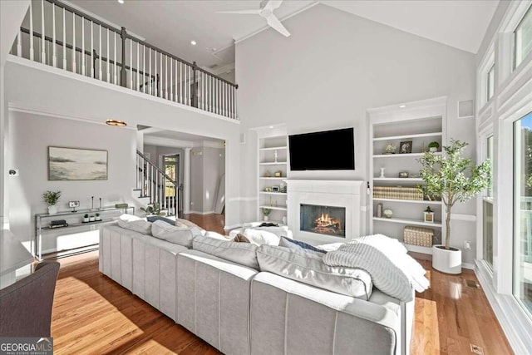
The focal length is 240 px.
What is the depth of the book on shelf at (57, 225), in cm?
435.5
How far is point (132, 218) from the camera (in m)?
3.332
